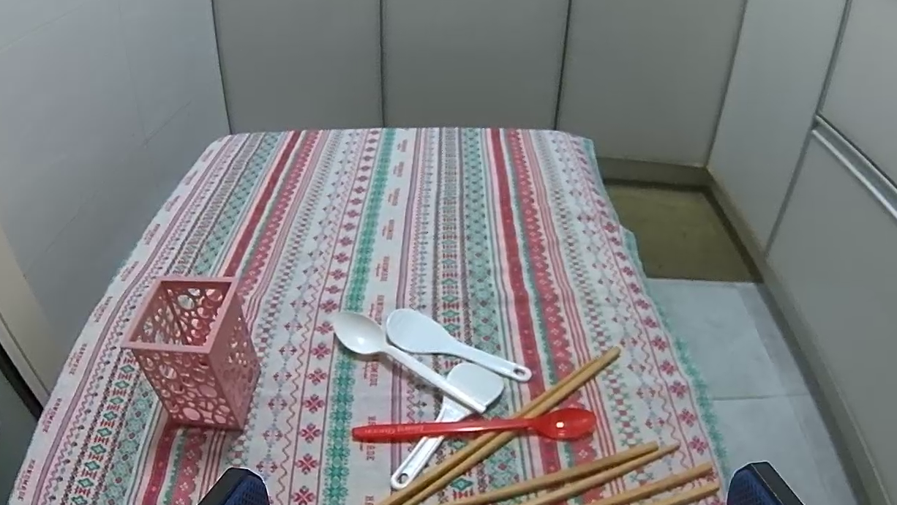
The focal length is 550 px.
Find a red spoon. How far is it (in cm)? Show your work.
Pixel: (571, 421)
Endpoints: (362, 425), (595, 423)
Span in pixels = √((595 - 362)² + (425 - 423)²) = 233 px
Real span ≈ 18.0 cm
Depth = focal length × real span / span in pixels = 550 × 18.0 / 233 = 42.5 cm
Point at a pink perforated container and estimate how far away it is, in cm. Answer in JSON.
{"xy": [180, 319], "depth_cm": 38.1}
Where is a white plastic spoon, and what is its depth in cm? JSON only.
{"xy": [473, 379], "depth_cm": 44.1}
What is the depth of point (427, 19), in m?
1.020
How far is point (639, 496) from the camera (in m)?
0.375
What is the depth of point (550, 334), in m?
0.494
